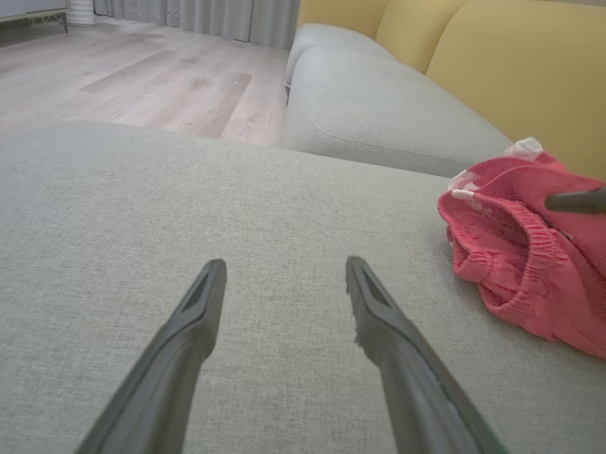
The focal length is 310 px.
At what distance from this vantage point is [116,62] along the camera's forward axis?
1.913 m

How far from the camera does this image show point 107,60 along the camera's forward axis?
192.0 centimetres

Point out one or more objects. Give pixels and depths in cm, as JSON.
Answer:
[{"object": "pale wooden floor", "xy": [71, 70], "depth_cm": 165.0}, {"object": "yellow backrest", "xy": [543, 76], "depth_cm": 82.5}]

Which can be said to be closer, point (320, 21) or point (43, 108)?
point (43, 108)

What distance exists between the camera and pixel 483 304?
0.236m

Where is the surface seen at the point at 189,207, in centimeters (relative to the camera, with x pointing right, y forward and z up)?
(-10.0, 26.8, 1.7)

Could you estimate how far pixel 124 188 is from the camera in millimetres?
276

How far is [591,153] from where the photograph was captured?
25.87 inches

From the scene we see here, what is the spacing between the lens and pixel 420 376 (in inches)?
2.53

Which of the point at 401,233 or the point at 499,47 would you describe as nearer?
the point at 401,233

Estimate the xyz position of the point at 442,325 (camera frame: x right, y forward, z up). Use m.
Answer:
(0.097, 0.217, -0.069)

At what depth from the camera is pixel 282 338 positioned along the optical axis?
0.612 ft

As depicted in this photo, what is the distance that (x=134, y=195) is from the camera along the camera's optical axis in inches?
10.56

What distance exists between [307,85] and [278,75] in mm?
1656

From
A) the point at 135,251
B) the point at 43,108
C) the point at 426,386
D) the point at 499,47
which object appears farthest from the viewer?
the point at 43,108

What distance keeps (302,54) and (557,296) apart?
1588 mm

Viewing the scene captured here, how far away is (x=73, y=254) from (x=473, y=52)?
4.644ft

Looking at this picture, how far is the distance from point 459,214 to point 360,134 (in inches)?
16.16
